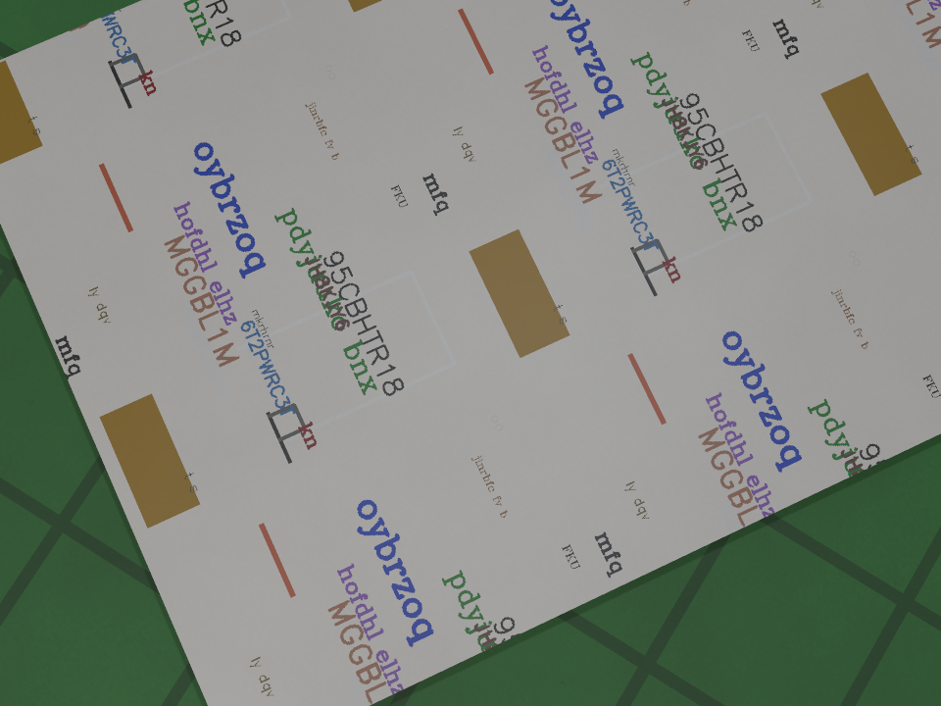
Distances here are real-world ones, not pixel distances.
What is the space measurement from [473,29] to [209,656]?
0.147 metres

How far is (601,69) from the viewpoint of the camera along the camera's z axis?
36.9 centimetres

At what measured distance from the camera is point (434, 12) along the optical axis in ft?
1.217

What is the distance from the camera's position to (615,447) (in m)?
0.353

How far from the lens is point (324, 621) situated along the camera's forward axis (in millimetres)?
345

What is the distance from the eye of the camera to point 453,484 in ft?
1.152

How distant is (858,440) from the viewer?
355 millimetres

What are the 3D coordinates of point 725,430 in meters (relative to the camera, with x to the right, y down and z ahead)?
(0.054, 0.017, 0.355)

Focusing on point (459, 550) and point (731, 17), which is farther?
point (731, 17)

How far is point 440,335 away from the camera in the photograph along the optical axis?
35.7cm

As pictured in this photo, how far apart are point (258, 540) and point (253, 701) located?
0.033m

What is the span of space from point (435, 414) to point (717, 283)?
6.7 centimetres

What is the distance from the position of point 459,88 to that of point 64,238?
0.301 feet

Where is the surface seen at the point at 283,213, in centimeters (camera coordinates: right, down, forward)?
(-4.0, -3.0, 36.1)

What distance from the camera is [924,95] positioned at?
14.57 inches

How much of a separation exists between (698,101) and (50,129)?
0.466ft

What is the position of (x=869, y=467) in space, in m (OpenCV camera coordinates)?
(0.085, 0.024, 0.354)

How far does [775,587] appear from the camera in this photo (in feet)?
1.180
